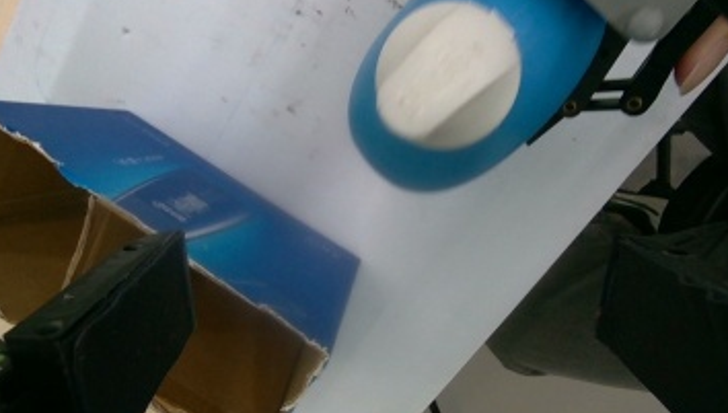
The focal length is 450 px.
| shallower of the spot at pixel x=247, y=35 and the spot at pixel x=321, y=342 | the spot at pixel x=321, y=342 |
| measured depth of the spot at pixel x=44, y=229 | 33.5 centimeters |
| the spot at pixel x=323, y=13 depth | 36.0 centimeters |
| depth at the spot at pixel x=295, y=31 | 36.4 centimeters |
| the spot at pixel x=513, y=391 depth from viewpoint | 115.6 centimeters |
